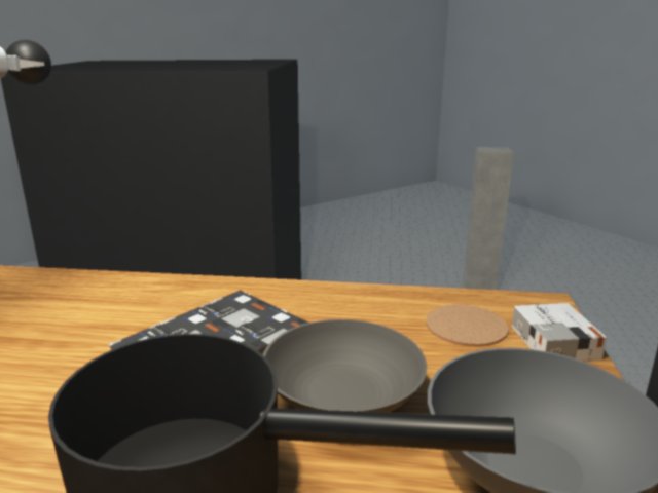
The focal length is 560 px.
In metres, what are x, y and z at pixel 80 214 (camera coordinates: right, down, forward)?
(-0.858, -0.111, 1.912)

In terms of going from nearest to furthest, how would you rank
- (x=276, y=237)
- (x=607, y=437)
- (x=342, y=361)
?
(x=607, y=437) < (x=342, y=361) < (x=276, y=237)

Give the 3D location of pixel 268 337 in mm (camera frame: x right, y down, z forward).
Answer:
(-72, 108, 668)

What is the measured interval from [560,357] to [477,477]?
0.173m

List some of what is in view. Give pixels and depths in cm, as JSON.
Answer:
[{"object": "box", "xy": [558, 331], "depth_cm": 64.6}, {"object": "ball", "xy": [30, 54], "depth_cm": 70.5}, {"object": "pot", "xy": [207, 411], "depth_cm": 53.3}, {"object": "coaster", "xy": [467, 326], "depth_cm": 70.7}]

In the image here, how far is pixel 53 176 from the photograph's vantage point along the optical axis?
1870 mm

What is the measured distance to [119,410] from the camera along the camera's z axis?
0.498m

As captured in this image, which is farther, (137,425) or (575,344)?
(575,344)

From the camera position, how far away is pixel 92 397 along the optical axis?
0.468 metres

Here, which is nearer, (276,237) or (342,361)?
(342,361)

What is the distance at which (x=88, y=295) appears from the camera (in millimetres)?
789

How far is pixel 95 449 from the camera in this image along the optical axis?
1.567ft

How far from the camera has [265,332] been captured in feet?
2.228

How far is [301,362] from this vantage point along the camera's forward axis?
61.1 centimetres

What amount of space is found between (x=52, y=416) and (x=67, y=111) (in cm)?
162.4

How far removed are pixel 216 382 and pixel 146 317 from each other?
25.1 centimetres

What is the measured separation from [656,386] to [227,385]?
647 mm

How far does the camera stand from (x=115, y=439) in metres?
0.500
